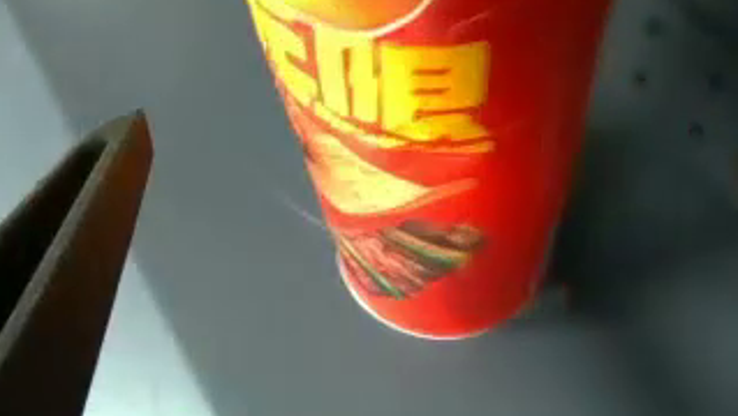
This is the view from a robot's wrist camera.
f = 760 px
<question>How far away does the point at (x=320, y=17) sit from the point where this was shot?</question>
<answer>0.106 m</answer>
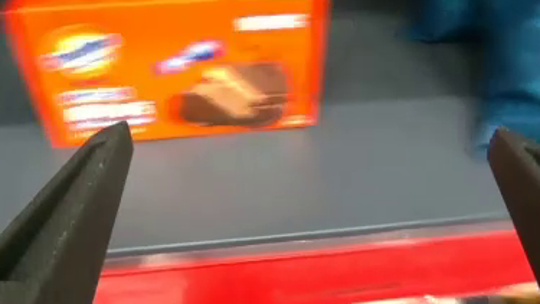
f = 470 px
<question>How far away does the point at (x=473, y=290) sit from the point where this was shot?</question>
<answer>0.299 m</answer>
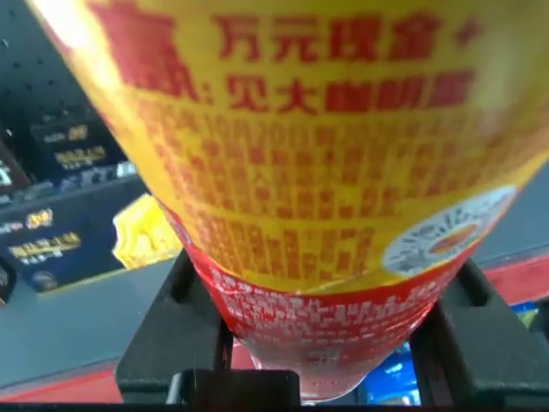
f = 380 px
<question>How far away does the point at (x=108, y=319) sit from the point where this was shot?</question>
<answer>0.349 m</answer>
